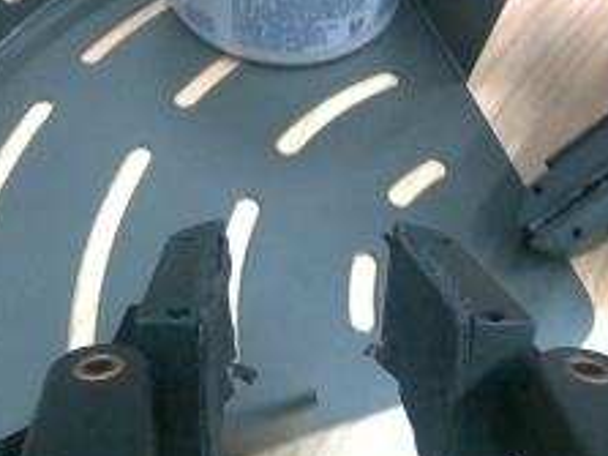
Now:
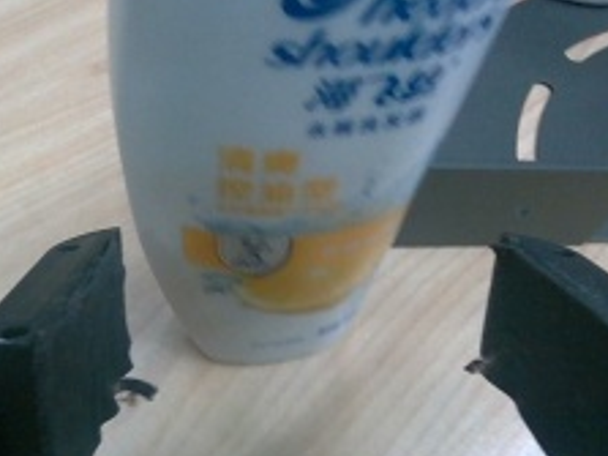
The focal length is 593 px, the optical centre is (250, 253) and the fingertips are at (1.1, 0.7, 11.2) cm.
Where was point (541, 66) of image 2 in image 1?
[251, 167]
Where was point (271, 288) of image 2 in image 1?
out of view
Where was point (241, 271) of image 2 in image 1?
out of view
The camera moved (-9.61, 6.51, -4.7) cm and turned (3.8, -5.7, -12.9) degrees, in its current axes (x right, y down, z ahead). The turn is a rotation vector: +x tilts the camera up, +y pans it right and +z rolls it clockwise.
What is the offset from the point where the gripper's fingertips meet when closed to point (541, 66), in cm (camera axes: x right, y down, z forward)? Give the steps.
Same point in image 1: (251, 167)
Lens distortion: small
With the camera's turn undone = (251, 167) rotated by (-3.8, 5.7, 12.9) degrees = (324, 215)
Disparity in x = 324 - 541 = -217 px
Pixels from centre = 324 - 250 = 74 px
Depth = (focal length × move right - pixels from centre × move ahead) / disparity = (593 × (-9.61) - 74 × (-4.7)) / (-217) = (-5698.73 - (-347.8)) / (-217) = -5350.93 / (-217) = 24.7 cm
Right of the camera = (x - centre x) × depth / focal length = (541 - 250) × 24.7 / 593 = 12.1 cm
Down from the camera = (y - centre y) × depth / focal length = (66 - 253) × 24.7 / 593 = -7.8 cm
Offset = (right, down, depth) - fingertips = (12.1, -7.8, 24.7) - (1.1, 0.7, 11.2) = (11.0, -8.5, 13.5) cm
Is that point where the fingertips would close? no
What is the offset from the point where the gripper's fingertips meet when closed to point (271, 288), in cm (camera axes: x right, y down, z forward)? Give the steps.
Same point in image 1: out of view, so can't triangulate
Depth ≈ 12.7 cm
Right of the camera = (x - centre x) × depth / focal length = (271 - 250) × 12.7 / 593 = 0.4 cm
Down from the camera = (y - centre y) × depth / focal length = (288 - 253) × 12.7 / 593 = 0.7 cm
Offset = (right, down, depth) - fingertips = (0.4, 0.7, 12.7) - (1.1, 0.7, 11.2) = (-0.7, 0.0, 1.5) cm
Is that point where the fingertips would close? maybe
